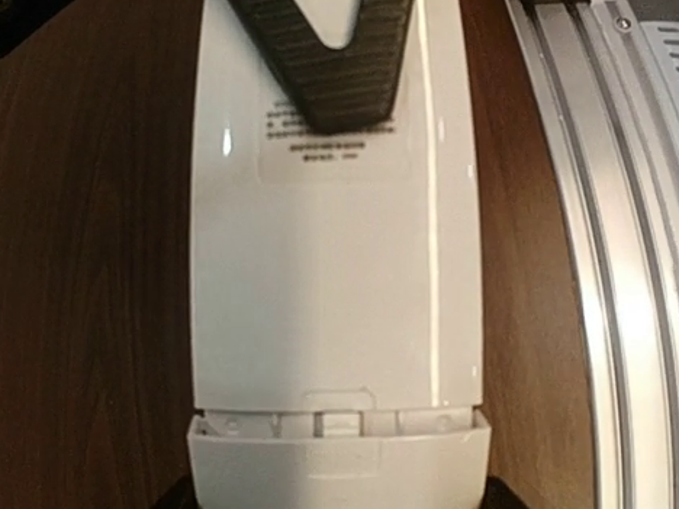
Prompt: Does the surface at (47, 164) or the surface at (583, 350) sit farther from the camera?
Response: surface at (47, 164)

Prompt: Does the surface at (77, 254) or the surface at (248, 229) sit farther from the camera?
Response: surface at (77, 254)

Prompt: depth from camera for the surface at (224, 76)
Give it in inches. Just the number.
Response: 3.5

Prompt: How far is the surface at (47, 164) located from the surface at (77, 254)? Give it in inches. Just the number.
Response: 3.5

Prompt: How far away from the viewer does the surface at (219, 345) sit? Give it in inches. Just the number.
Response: 3.3

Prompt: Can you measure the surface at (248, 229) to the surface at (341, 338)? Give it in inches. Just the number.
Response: 1.0

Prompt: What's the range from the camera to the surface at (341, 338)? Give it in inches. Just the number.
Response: 3.3

